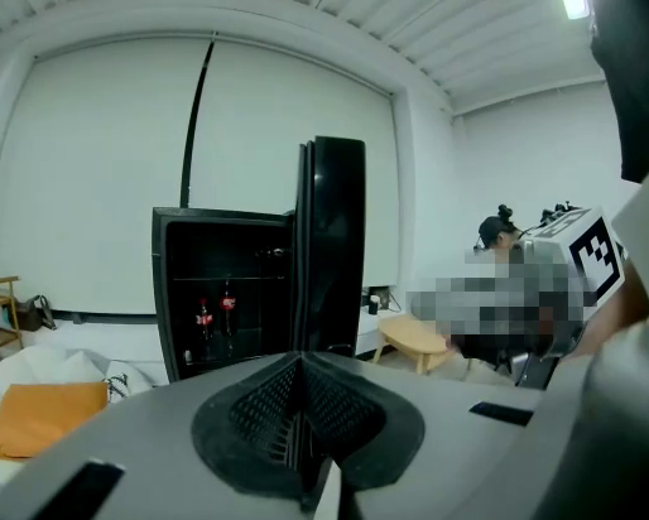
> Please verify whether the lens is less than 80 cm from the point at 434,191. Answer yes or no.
no
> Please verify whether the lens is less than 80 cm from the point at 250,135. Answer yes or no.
no
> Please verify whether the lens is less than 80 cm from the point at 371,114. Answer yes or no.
no
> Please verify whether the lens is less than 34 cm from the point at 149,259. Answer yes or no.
no
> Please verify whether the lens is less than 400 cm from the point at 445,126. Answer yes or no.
yes
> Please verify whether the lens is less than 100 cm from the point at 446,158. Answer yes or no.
no
